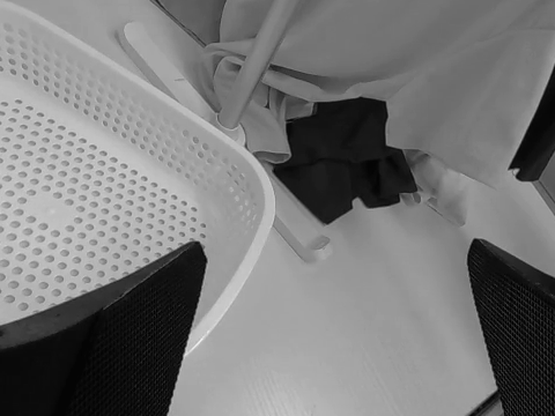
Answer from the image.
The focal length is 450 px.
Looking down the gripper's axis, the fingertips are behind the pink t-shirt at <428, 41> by two hundred ninety-three millimetres.
